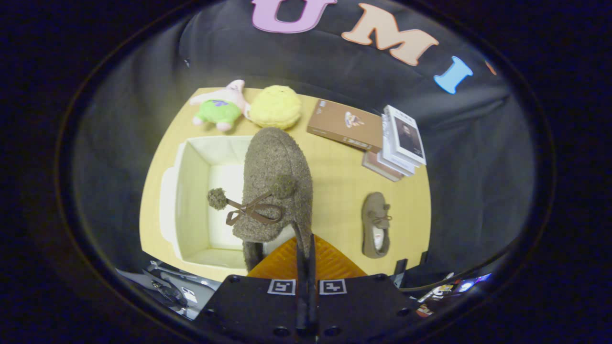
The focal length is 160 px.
**I want the one farther from the camera, point (212, 116) or the open white storage box at pixel (191, 167).**
point (212, 116)

**I want the one farther from the camera, point (222, 175) or point (273, 81).**
point (273, 81)

**I want the one farther from the camera, point (406, 182) or point (386, 218).**
point (406, 182)

**I want the one farther from the camera, point (193, 188) or point (413, 112).**
point (413, 112)

